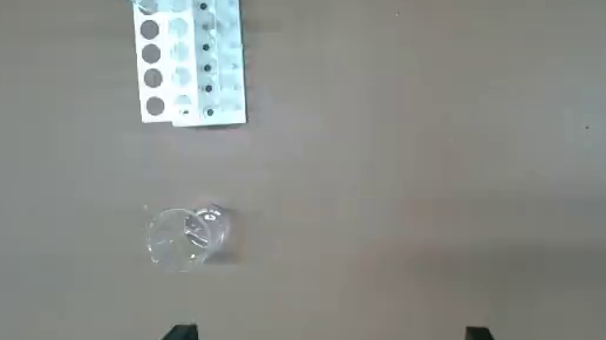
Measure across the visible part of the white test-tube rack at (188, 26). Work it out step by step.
Actual span ~ 13.9 cm
Opposite edges: (135, 30), (240, 23)
Span in pixels = sqrt((240 - 135)**2 + (30 - 23)**2) = 105 px
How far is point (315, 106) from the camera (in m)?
0.63
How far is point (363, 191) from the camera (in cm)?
63.3
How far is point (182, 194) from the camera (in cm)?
63.9
